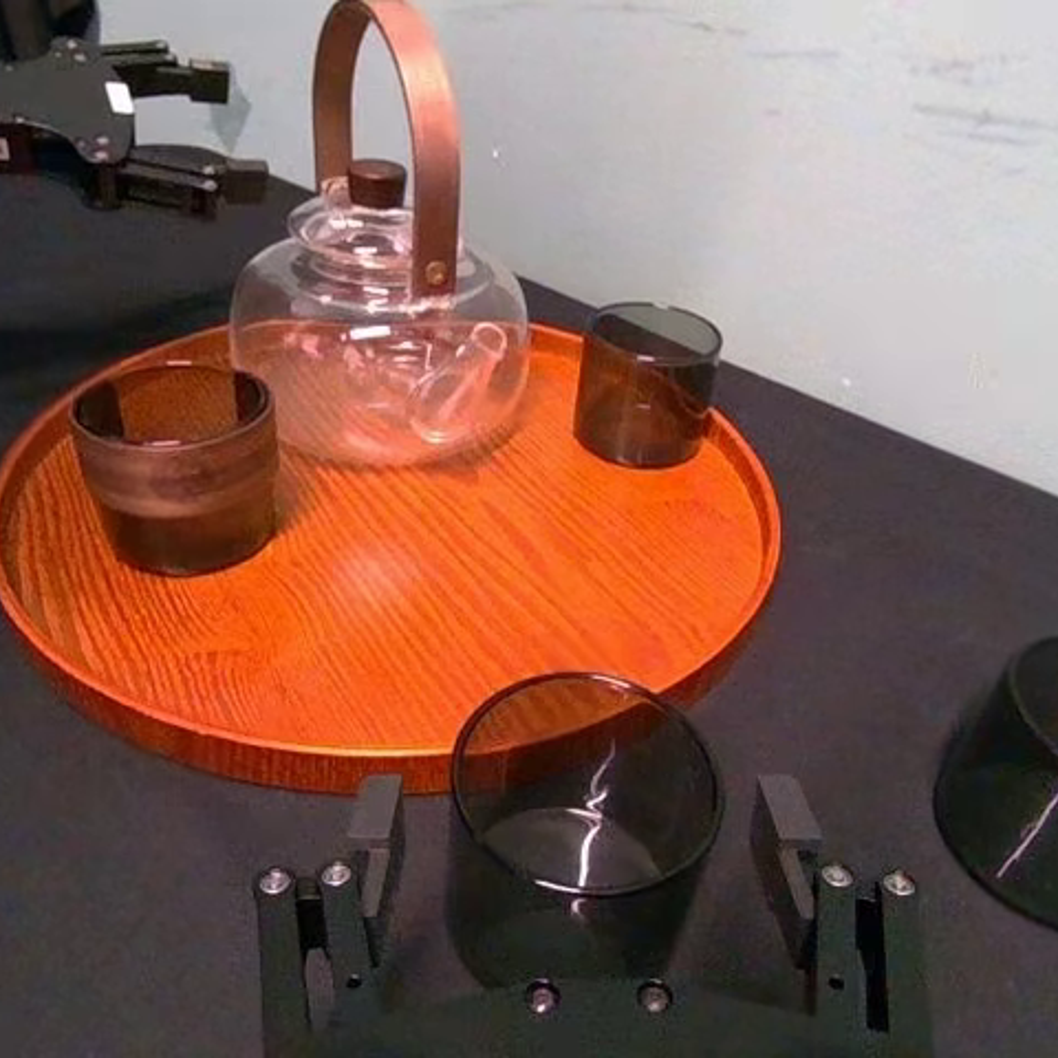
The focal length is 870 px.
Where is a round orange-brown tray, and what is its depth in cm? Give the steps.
Pixel: (393, 598)
Opposite edges: (8, 617), (774, 495)
Span in pixels = sqrt((774 - 8)^2 + (617 - 495)^2) = 776 px
True span ≈ 30.0 cm
Depth = focal length * true span / span in pixels = 870 * 30.0 / 776 = 33.6 cm
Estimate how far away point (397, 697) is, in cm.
29.0
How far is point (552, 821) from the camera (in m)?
0.25
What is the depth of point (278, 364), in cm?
37.2
